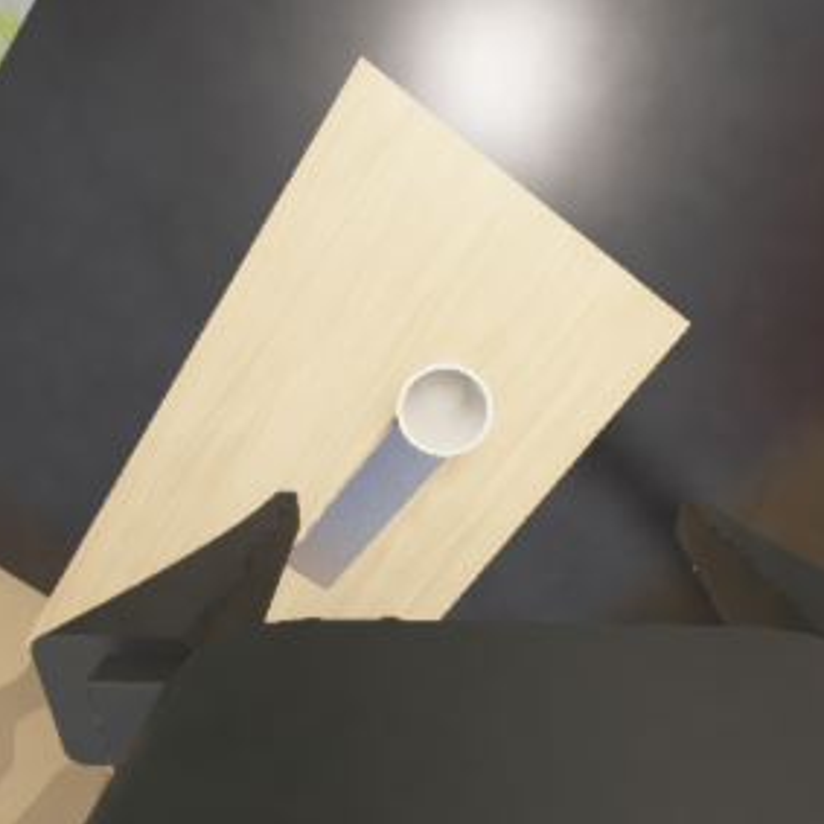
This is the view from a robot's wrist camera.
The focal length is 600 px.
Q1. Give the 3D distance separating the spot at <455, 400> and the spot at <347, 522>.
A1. Roughly 6 inches.

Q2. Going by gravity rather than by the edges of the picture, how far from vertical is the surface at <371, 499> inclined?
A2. Roughly 79 degrees.

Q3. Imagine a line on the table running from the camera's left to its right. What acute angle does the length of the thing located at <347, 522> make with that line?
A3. Roughly 54 degrees.

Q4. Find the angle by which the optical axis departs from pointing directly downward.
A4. Roughly 17 degrees.

